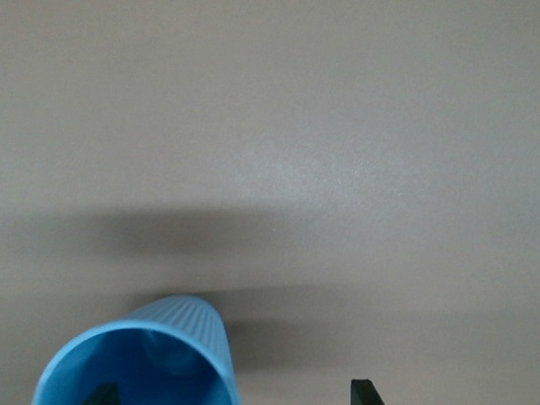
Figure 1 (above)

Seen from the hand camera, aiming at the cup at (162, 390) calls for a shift down.
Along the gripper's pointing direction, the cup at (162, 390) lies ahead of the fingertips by 66 millimetres.
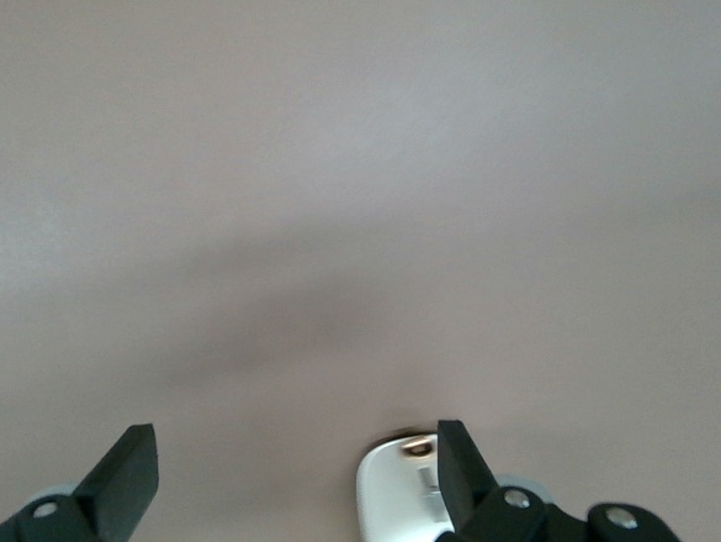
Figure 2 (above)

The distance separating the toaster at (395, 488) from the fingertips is 359 millimetres.
